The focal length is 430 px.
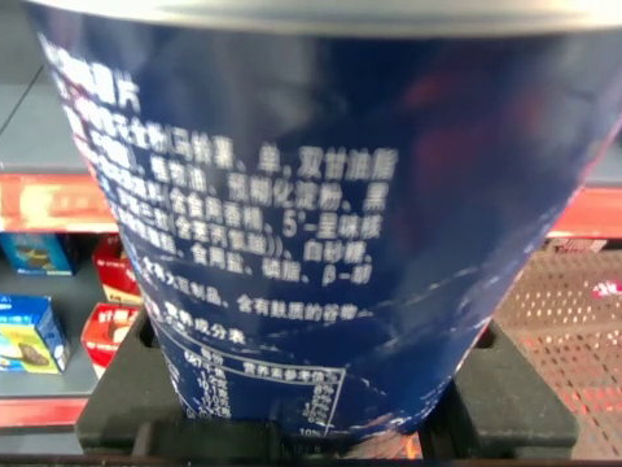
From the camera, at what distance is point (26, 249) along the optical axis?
59.5cm

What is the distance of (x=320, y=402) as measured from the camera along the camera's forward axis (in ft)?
0.21

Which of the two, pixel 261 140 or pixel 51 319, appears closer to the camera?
pixel 261 140

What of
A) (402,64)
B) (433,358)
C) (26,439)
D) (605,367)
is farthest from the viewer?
(26,439)

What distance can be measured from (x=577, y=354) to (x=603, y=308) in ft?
0.18

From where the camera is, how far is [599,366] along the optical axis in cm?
40.8

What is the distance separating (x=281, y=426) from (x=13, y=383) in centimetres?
61.9

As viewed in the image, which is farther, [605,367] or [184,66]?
[605,367]

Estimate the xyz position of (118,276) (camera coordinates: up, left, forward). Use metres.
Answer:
(-0.062, 0.272, 0.586)

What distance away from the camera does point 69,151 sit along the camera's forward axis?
29.2cm

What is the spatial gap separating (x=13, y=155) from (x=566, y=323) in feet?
1.61

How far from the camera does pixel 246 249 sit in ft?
0.15

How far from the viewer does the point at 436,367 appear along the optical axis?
0.07m

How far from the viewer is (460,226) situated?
0.04 m

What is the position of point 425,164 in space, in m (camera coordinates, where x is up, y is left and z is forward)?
(0.006, -0.010, 0.039)

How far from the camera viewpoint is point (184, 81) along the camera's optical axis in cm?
3.5

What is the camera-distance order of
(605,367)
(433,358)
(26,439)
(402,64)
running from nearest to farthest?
(402,64)
(433,358)
(605,367)
(26,439)

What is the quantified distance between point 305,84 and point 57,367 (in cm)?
63.0

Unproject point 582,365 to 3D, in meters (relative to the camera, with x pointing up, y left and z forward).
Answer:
(-0.120, -0.246, 0.407)

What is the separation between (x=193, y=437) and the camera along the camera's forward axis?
0.216ft

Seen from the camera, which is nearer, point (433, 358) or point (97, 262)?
point (433, 358)

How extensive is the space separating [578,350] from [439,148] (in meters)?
0.46

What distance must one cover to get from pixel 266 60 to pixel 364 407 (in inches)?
2.15
